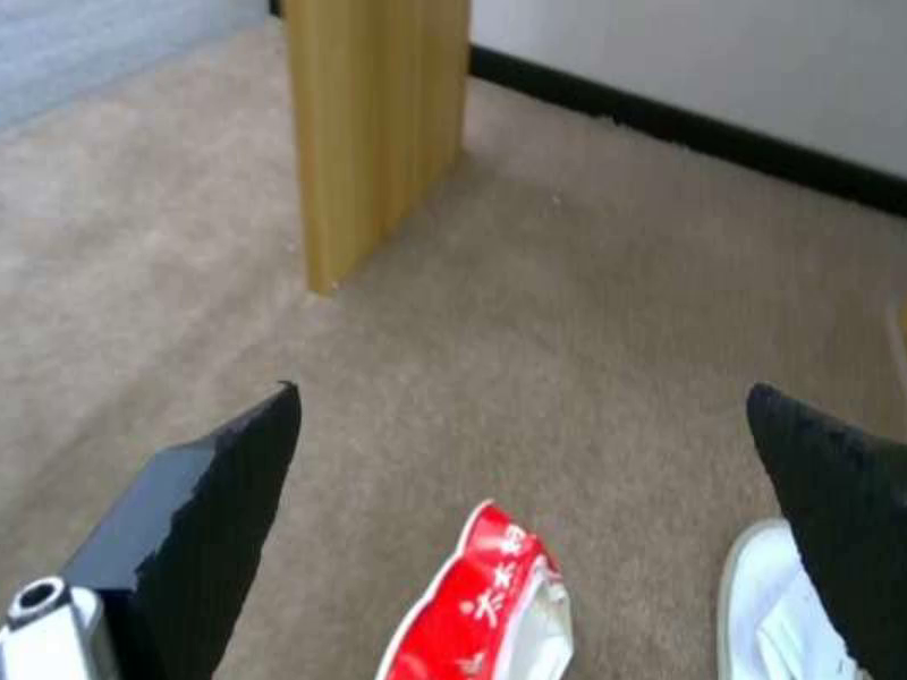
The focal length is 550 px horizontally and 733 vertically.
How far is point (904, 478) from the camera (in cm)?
8.3
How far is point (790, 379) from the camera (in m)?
0.63
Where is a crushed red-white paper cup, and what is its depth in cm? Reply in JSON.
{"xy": [480, 653], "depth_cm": 36.0}
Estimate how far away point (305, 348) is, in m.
0.57
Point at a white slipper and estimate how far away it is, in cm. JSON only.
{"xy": [789, 678], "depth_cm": 38.0}
